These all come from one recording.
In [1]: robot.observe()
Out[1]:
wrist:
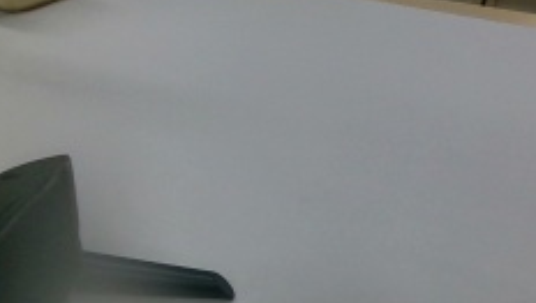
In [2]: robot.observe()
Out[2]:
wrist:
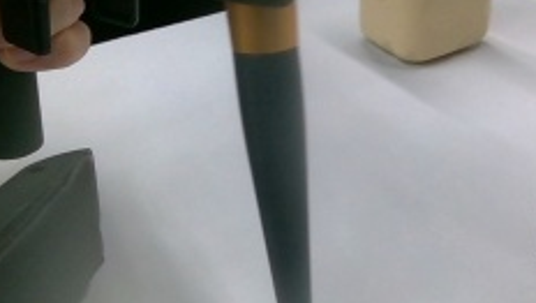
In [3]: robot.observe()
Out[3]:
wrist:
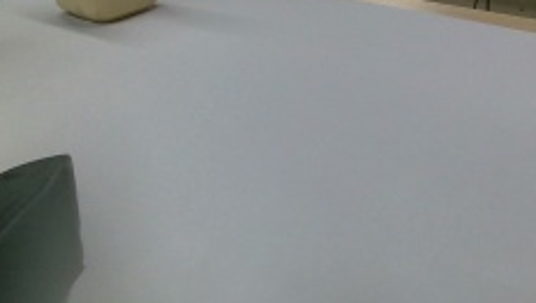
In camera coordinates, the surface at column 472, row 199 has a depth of 23.2 centimeters.
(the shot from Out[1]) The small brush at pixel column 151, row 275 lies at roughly 18.5 centimeters from the camera.
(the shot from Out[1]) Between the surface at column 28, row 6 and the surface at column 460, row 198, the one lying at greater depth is the surface at column 28, row 6.
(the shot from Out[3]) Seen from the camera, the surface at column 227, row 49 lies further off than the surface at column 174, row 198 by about 15.6 centimeters.
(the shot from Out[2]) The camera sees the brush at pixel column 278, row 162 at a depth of 12.8 centimeters.
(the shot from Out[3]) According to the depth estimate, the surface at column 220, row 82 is 34.8 centimeters from the camera.
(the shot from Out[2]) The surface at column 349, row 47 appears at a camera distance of 41.2 centimeters.
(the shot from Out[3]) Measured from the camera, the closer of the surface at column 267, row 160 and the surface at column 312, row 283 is the surface at column 312, row 283.
